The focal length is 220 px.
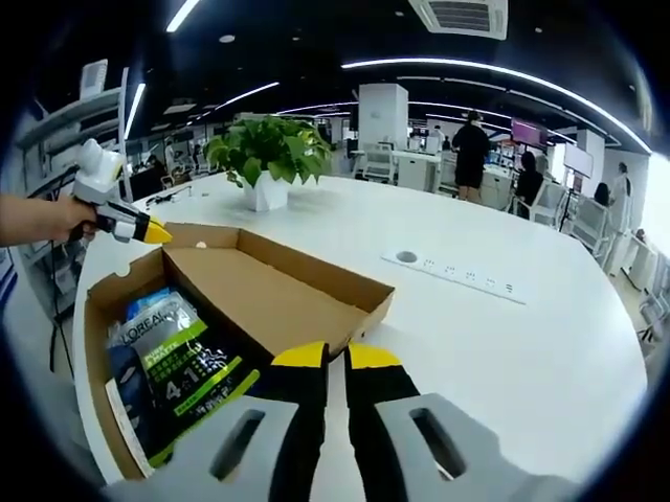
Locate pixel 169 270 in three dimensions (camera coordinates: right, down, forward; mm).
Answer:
(-238, 33, 249)

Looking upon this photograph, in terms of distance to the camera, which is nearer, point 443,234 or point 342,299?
point 342,299

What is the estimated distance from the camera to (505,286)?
1.011 ft

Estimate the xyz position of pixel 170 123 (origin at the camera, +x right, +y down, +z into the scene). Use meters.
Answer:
(-4.594, -3.436, 4.110)

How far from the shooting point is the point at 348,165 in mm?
4656

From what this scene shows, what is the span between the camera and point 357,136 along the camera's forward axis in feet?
16.789

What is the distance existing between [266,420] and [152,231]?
305mm

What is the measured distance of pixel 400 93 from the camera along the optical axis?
14.302 ft

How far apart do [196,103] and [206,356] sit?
21.669 feet

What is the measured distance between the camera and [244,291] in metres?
0.219

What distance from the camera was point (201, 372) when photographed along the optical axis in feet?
0.397

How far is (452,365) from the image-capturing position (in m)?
0.196

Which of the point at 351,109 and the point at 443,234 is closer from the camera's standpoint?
the point at 443,234

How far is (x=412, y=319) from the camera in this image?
26.6cm

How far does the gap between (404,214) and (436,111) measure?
6319 mm

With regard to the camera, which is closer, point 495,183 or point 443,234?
point 443,234

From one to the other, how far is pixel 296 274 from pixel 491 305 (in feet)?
0.996

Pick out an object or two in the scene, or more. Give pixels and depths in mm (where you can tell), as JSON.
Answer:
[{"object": "power strip", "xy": [461, 279], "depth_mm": 335}, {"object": "brown cardboard shoe box", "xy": [96, 314]}, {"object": "green-and-black soft pouch", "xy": [183, 361], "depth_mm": 126}, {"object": "potted green plant", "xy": [267, 157], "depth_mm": 531}]
